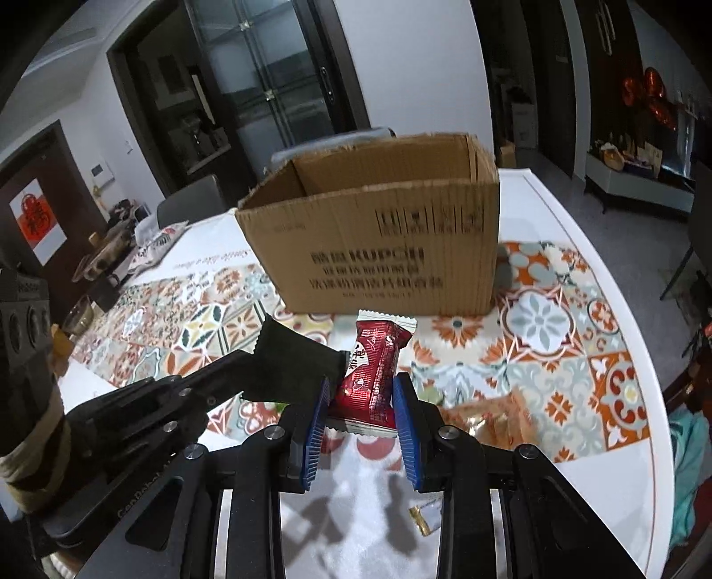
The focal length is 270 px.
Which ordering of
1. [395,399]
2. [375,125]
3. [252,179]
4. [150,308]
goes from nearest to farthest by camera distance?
1. [395,399]
2. [150,308]
3. [375,125]
4. [252,179]

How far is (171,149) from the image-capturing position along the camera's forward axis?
145.1 centimetres

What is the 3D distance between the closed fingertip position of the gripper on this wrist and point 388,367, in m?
0.018

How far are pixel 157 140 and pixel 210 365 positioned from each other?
2209 millimetres

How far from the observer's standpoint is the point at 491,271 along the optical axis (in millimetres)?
218

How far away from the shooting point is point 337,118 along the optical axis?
117.9cm

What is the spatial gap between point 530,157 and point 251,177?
2818mm

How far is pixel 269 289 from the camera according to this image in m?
0.392

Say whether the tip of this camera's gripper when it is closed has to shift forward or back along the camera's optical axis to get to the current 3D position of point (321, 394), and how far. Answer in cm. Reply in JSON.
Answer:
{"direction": "back", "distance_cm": 3.1}

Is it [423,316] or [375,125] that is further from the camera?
[375,125]

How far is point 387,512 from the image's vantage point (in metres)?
0.166

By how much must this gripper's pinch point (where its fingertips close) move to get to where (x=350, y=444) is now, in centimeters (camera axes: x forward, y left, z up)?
(8.4, 0.9, -8.0)

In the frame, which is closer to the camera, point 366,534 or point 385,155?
point 366,534

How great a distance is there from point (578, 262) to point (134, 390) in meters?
0.460

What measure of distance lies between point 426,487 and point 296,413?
49 mm

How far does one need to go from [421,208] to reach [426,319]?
0.431 ft

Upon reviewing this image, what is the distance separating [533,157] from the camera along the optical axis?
2.283 metres

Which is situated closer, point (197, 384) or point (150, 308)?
point (197, 384)

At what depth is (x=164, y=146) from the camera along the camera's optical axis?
1.382 m

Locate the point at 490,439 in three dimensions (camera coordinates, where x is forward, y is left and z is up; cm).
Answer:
(15.5, -8.8, -9.0)

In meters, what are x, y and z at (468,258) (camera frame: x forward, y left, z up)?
(0.212, -0.089, 0.040)

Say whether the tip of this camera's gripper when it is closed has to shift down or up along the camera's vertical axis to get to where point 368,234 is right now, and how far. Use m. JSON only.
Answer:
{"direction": "up", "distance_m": 0.095}

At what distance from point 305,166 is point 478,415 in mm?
339

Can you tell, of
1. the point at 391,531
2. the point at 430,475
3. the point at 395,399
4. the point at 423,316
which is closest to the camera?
the point at 430,475

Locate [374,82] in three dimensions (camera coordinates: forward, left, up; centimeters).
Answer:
(94.6, -6.7, 103.0)

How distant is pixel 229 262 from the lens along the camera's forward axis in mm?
491

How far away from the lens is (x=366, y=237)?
0.220 metres
